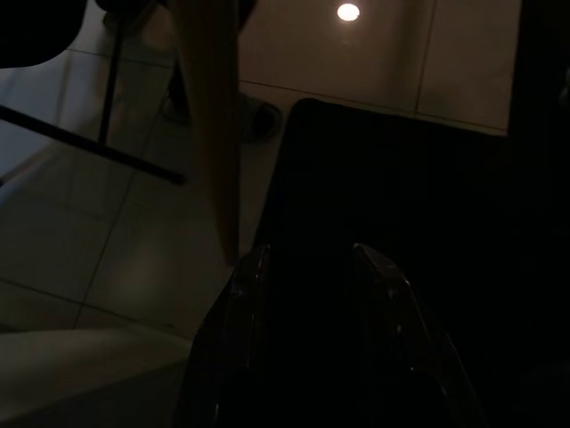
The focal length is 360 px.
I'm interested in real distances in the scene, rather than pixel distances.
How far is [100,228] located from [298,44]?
0.66m

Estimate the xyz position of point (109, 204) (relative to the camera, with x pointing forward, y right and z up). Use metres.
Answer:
(0.824, -0.409, 0.020)

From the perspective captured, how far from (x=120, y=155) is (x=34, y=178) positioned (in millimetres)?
323

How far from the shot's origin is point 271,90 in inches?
34.75

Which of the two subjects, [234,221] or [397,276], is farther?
[234,221]

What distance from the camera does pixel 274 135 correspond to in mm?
841

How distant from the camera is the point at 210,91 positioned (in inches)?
11.90

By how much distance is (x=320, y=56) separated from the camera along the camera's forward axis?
90.0cm

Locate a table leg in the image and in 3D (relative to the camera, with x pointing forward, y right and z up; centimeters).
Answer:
[215, 134], at (35.6, -7.0, 7.9)

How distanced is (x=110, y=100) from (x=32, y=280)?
17.49 inches

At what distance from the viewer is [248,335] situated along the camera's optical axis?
71mm

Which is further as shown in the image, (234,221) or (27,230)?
(27,230)

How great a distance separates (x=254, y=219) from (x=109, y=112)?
357 millimetres

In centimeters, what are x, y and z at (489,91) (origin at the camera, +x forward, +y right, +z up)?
(84.8, 48.8, 29.1)

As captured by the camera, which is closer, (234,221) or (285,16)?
(234,221)

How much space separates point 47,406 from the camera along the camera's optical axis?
0.783 feet

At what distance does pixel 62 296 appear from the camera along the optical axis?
2.533 feet

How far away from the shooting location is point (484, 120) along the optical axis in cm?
82.7
